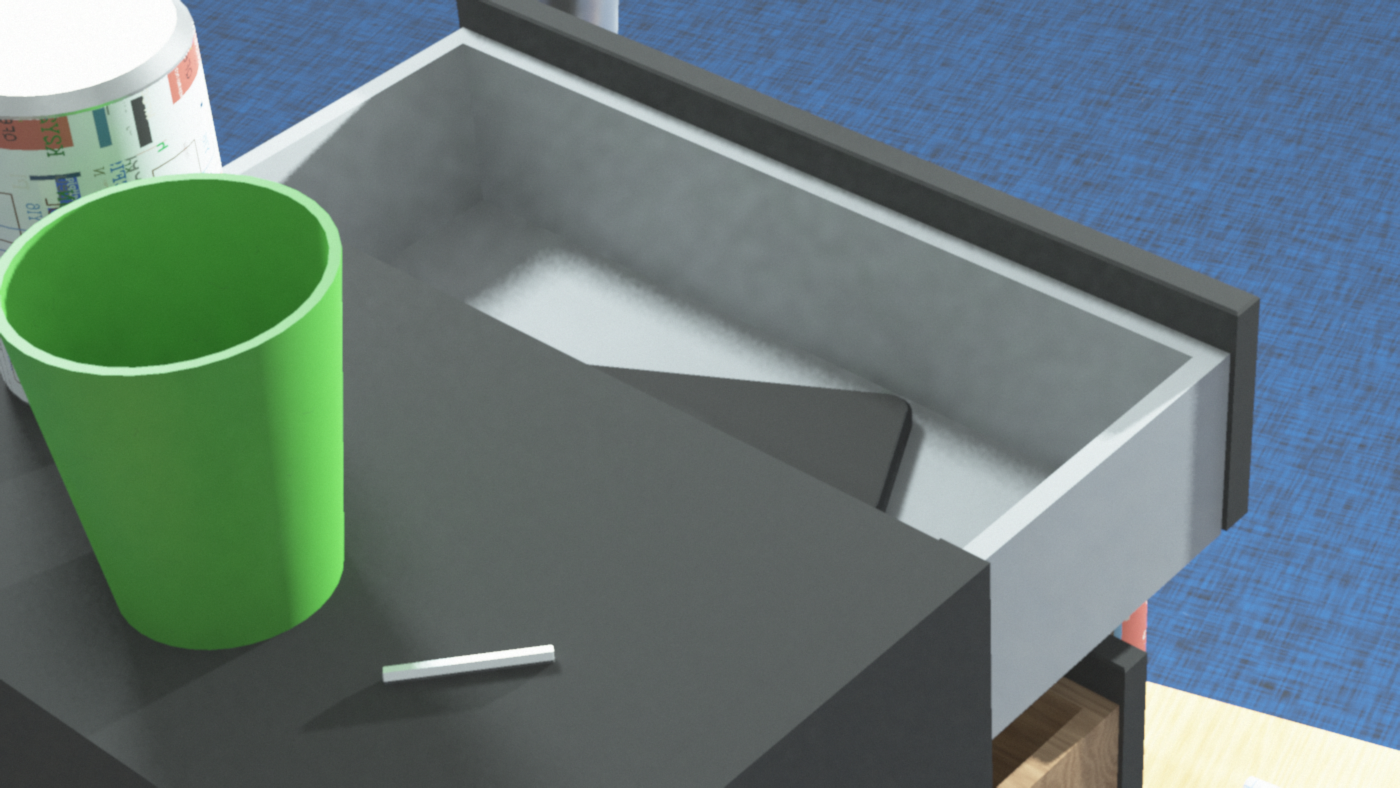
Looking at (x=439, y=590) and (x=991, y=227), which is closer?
(x=439, y=590)

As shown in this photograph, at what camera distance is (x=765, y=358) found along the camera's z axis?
3.396ft

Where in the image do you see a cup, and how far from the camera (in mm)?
[204, 439], 725 mm

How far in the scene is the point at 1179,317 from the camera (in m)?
0.914

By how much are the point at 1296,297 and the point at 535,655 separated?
226.6cm

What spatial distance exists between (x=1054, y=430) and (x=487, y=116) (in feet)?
0.850

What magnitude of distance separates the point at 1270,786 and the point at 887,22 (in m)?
2.186

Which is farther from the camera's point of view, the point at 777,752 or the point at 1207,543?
the point at 1207,543

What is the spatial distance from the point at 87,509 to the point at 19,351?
0.054 meters

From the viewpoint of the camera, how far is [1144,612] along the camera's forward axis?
1271 mm

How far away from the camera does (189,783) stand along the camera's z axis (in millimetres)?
738

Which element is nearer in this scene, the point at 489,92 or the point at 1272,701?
the point at 489,92

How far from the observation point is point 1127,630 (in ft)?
4.142

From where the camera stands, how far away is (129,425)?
72.0cm

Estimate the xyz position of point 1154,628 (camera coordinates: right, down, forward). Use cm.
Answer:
(39.0, 20.1, 256.5)

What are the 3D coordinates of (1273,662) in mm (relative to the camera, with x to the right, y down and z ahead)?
(484, 227, 2521)

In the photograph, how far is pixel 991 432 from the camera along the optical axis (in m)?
0.990

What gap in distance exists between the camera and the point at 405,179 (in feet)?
3.575
